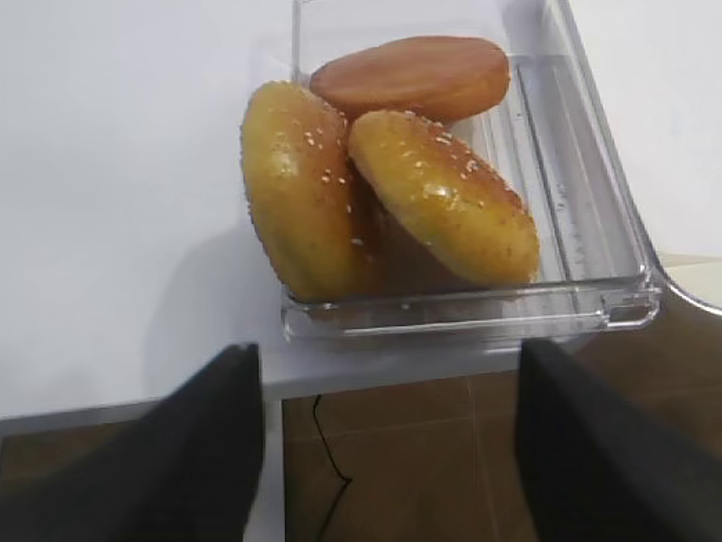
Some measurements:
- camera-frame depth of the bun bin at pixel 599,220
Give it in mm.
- 279 millimeters
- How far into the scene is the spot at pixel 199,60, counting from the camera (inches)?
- 15.4 inches
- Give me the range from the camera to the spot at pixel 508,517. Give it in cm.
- 97.0 centimeters
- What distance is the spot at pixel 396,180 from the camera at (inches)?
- 8.7 inches
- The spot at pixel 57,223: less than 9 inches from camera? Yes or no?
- No
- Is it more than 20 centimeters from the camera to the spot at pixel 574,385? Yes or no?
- No
